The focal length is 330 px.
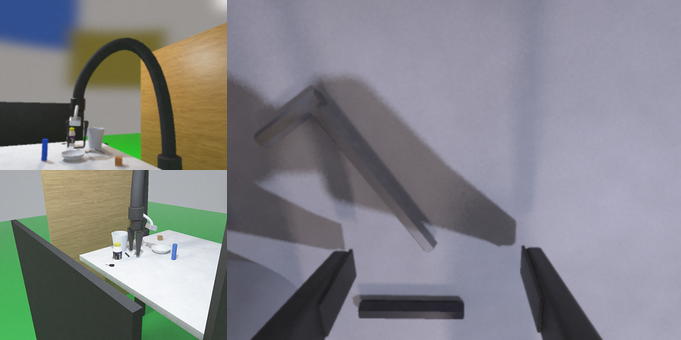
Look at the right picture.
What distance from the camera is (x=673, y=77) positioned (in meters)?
0.12

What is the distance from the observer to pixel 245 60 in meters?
0.12

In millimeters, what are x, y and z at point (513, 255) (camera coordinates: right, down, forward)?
(27, 38, 147)

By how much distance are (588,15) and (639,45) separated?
22 mm

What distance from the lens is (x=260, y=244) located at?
146 millimetres

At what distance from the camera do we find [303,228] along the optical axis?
0.469ft

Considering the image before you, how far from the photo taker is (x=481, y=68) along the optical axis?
12.0 centimetres

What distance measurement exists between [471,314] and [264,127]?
0.398ft

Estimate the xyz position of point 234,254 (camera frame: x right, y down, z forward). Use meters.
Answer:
(-0.097, 0.038, 0.147)

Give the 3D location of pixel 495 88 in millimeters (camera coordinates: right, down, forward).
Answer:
(15, -30, 123)

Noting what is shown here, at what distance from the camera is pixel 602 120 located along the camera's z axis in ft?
0.41

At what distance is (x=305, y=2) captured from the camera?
114 mm

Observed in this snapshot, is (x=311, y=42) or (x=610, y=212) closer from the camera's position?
(x=311, y=42)

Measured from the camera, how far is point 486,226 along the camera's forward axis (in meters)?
0.14

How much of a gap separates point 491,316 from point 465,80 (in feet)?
0.37

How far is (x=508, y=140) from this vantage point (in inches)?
5.08

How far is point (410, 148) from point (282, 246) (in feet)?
0.24

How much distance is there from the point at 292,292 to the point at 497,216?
0.10 meters
